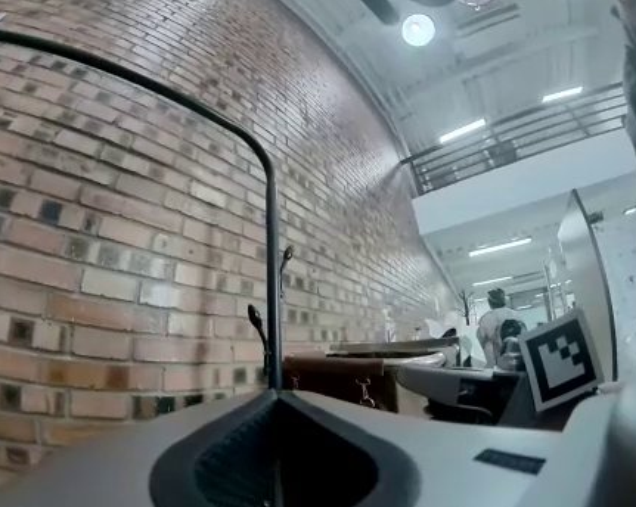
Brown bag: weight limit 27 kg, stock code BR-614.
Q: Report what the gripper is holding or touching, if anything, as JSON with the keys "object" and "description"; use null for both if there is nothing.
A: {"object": "pole", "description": "a thin black pole that rises upright and bends over to the left"}
Q: Roughly how far is the spot at pixel (201, 364) from the pole @ (273, 260) in the actual scene in m? No need to be exact. Just the number.
A: 0.31
Q: What distance separates the spot at pixel (195, 299) from the camera in m? No need to be exact. Just the number.
A: 0.48
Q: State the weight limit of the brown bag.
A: The brown bag's weight limit is 27 kg.
Q: depth from camera for the spot at pixel (480, 283)
Measure in m. No need to be exact. Just the number.
A: 5.20
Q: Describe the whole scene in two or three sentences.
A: This is a bright indoor space with a tall brick wall on the left and a railed upper level on the right. A thin black pole with a bent top rises from the dark gripper in the foreground, and a brown bag with metal clasps sits behind it. Further back are tables, a person seen from a distance, and a tilted board with a black-and-white square marker.
Q: How far away from the viewer does the pole @ (273, 260) sit in m? No need to be exact. Just the number.
A: 0.41
